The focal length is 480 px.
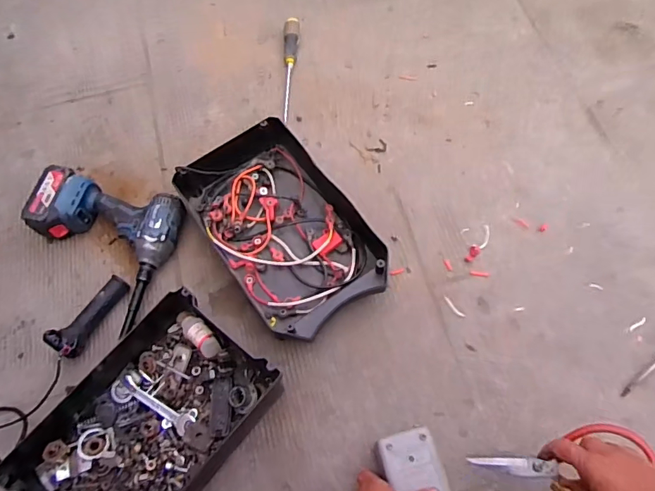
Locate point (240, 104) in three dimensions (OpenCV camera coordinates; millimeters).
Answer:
(-169, -274, 931)

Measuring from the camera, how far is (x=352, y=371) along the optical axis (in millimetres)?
713

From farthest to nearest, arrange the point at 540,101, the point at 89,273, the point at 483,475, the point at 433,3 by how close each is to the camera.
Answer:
the point at 433,3 > the point at 540,101 > the point at 89,273 > the point at 483,475

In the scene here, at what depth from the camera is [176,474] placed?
65.0cm

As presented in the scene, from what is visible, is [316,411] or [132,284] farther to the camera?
[132,284]

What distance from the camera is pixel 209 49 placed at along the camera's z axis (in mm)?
979

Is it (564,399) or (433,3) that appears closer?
(564,399)

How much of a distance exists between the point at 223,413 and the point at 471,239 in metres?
0.469

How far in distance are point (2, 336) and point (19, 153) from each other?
33.3cm

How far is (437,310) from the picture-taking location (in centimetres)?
74.8

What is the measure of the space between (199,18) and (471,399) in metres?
0.903

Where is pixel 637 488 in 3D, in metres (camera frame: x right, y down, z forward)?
(0.303, 0.237, 0.472)

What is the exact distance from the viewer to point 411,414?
685 mm

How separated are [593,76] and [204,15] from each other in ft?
2.591

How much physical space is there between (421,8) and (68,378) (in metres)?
0.957

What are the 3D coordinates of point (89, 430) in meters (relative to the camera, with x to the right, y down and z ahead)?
(-0.332, 0.258, 0.670)

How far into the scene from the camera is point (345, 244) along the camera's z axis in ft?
2.560

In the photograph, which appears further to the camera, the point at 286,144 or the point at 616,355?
the point at 286,144

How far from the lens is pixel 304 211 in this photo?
81.5cm

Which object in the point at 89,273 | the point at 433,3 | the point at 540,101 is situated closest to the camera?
the point at 89,273

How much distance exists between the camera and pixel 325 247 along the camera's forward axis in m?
0.775

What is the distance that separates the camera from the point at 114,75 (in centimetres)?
95.3

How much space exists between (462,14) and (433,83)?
20.5cm
